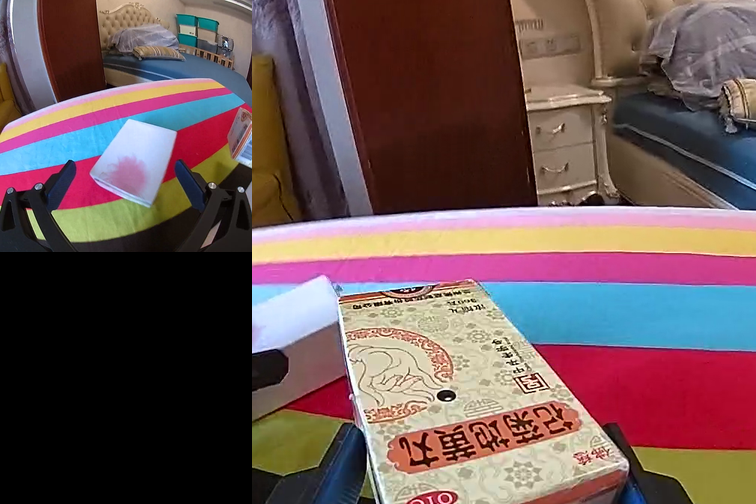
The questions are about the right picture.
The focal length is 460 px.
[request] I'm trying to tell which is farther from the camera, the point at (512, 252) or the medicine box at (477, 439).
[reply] The point at (512, 252)
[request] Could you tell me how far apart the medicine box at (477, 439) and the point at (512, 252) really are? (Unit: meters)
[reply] 0.259 m
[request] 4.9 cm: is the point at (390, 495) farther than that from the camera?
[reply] Yep
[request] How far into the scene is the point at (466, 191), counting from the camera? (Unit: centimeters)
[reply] 75.5 cm
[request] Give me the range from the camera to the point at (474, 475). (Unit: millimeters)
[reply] 83 mm
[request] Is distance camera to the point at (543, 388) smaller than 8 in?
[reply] Yep
